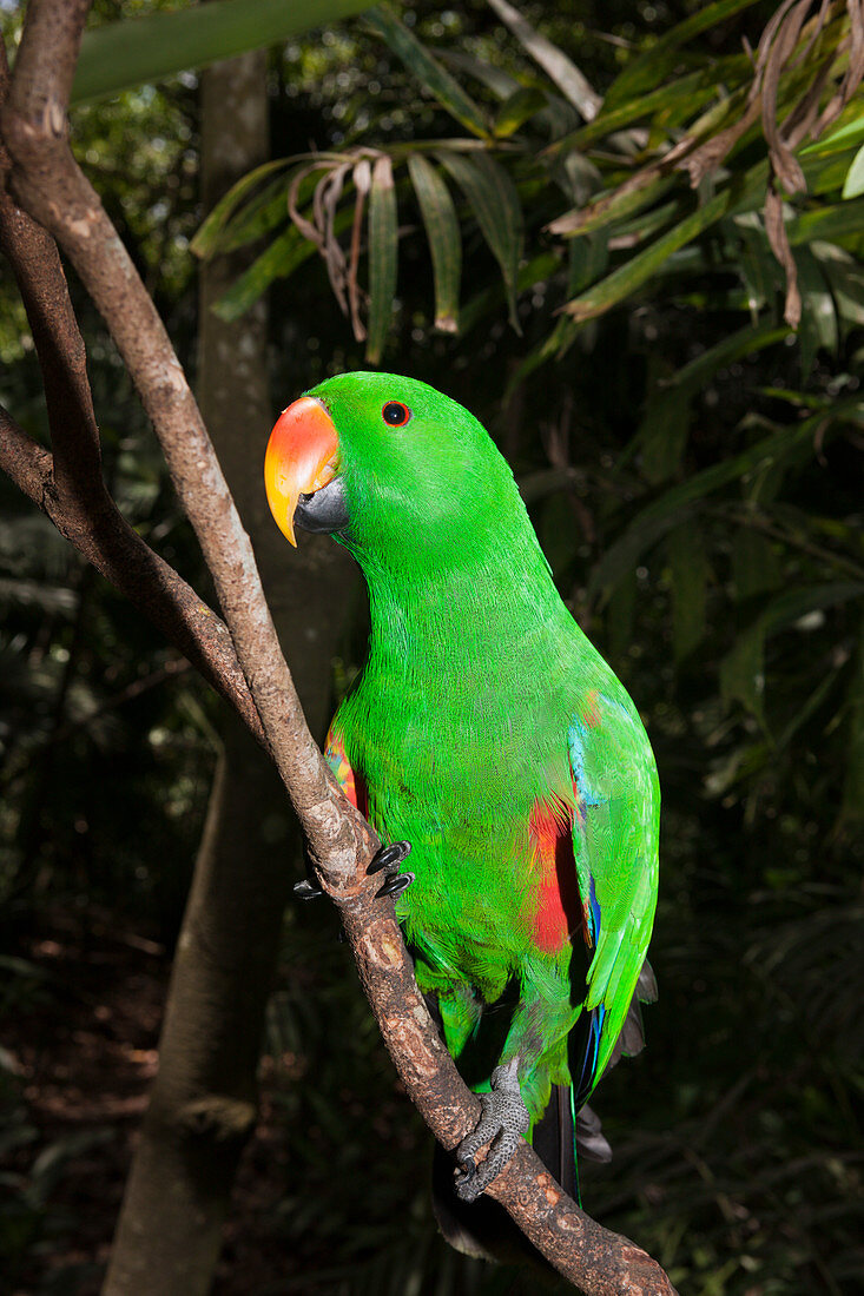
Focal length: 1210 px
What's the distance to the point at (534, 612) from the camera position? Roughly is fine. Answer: 391 mm.
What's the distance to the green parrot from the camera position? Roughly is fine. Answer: 376 mm.
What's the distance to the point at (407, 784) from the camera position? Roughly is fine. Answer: 384 mm.
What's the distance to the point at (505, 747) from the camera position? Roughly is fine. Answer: 379 mm.
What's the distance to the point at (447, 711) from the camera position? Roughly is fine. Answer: 377 mm.
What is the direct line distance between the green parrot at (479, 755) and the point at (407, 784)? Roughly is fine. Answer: 26 mm.
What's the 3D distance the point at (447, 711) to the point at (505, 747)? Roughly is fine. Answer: 22 mm.
